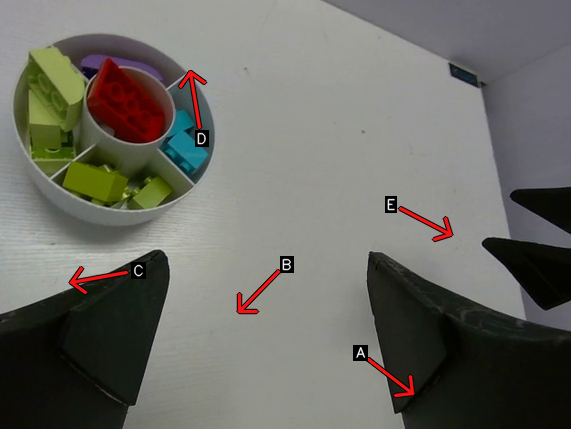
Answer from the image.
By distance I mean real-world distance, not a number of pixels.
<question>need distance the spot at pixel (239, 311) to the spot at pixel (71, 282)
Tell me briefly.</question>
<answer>About 169 millimetres apart.</answer>
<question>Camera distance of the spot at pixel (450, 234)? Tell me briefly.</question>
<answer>Estimated at 627 millimetres.</answer>
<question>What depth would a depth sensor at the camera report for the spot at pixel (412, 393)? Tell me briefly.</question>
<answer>About 98 millimetres from the camera.</answer>
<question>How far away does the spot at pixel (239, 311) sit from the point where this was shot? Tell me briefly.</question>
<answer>Looks like 393 millimetres.</answer>
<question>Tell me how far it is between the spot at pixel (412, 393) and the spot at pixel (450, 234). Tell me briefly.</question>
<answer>Just about 587 millimetres.</answer>
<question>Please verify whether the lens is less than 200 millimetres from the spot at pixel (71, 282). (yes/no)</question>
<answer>no</answer>
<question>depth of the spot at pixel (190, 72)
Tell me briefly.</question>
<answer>Close to 424 millimetres.</answer>
